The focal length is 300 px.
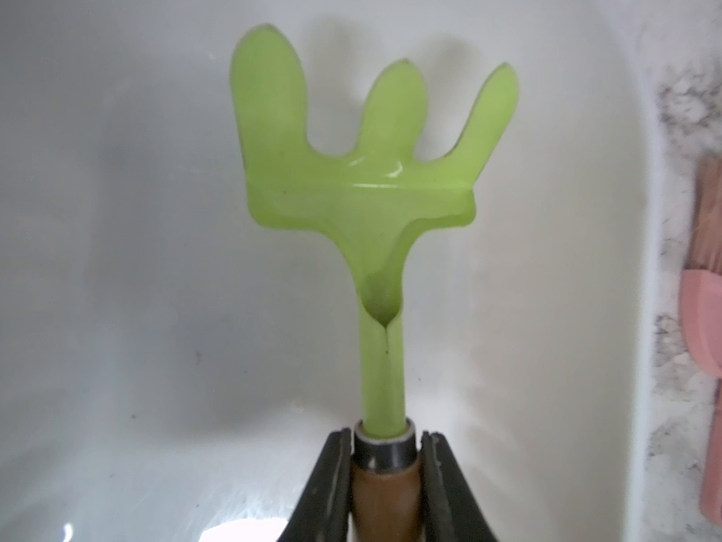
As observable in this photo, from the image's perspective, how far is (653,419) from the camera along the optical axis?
155 mm

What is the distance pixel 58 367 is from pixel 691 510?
31.1cm

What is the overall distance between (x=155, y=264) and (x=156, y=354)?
0.090 feet

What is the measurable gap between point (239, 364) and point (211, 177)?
0.061 m

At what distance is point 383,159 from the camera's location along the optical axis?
0.091 meters

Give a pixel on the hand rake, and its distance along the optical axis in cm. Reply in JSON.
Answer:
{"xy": [367, 187], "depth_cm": 9.0}

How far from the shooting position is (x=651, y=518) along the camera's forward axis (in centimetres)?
15.6

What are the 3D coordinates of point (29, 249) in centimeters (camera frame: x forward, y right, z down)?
(9.7, -9.7, -0.6)

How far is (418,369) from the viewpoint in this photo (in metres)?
0.125

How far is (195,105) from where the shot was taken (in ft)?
0.350

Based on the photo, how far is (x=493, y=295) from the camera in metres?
0.132

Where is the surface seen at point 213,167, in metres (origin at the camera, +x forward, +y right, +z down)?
(0.108, -0.050, -0.033)

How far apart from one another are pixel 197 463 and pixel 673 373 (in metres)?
0.237

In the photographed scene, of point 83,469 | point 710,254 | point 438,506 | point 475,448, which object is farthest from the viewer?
point 710,254

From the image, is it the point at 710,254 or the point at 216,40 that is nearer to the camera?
the point at 216,40

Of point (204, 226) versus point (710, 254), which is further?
point (710, 254)

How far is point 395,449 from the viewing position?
74mm

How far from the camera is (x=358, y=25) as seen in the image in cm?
11.7
